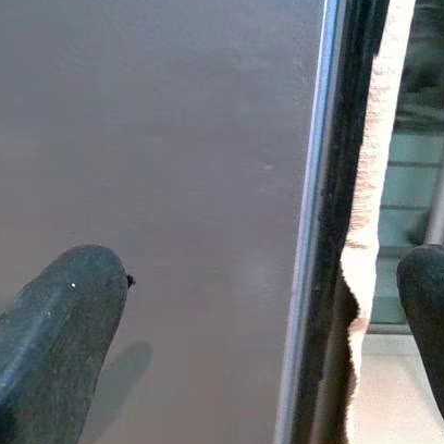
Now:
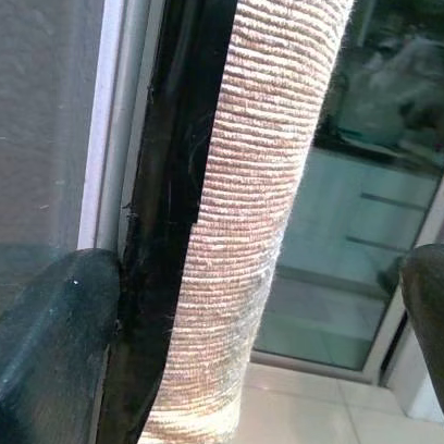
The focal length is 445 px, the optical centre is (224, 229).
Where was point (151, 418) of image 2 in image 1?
hidden
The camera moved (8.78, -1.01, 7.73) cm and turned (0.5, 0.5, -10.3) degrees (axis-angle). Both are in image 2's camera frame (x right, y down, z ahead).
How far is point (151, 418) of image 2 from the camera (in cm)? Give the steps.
Same point in image 1: hidden, so can't triangulate
Depth: about 11.1 cm
